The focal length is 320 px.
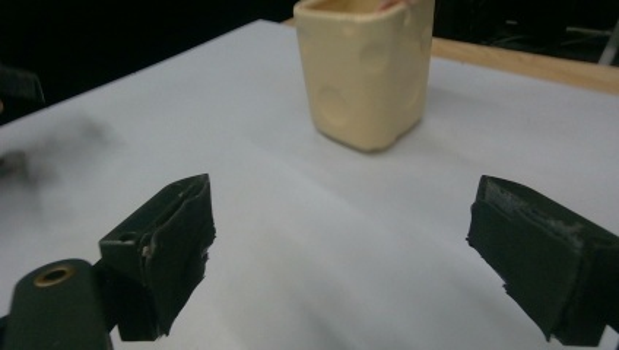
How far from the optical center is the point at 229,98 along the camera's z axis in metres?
0.38

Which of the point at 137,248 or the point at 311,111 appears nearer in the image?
the point at 137,248

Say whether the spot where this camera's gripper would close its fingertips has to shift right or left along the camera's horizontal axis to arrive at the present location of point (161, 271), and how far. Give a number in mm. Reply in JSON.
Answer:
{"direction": "left", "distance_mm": 40}

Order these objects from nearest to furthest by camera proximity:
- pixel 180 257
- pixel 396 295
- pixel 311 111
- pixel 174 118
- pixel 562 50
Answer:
pixel 180 257, pixel 396 295, pixel 311 111, pixel 174 118, pixel 562 50

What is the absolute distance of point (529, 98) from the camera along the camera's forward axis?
0.926 feet

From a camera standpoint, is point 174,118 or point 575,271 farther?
point 174,118

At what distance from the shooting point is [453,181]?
0.23m

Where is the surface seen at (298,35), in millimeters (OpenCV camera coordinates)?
(-7, -104, 234)

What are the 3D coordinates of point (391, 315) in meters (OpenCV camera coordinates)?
(0.044, 0.074, 0.166)

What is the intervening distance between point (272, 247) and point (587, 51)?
186.0 cm

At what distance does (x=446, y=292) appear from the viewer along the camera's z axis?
0.17 metres

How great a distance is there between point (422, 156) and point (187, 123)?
248 millimetres

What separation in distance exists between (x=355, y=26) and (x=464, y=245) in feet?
0.48

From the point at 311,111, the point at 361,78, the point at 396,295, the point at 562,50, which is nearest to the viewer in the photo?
the point at 396,295

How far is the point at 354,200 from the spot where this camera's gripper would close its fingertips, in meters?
0.12

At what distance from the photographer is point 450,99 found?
0.30 meters

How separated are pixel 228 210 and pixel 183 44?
97.3 centimetres

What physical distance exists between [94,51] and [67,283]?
1.06 metres

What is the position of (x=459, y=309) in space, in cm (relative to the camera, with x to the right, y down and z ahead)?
(7.8, 6.9, 16.3)

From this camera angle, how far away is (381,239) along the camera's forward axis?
7.91 inches

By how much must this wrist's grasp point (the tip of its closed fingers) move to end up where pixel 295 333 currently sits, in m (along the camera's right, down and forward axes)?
(-0.016, 0.075, 0.055)

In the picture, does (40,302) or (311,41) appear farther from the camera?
(311,41)

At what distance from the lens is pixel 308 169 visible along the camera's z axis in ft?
0.86

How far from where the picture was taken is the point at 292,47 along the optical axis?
46.1 centimetres

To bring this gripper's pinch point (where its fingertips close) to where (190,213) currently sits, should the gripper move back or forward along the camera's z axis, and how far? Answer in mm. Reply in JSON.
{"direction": "back", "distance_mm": 35}

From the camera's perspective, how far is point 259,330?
17.1cm

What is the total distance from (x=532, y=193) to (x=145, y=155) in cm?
32.3
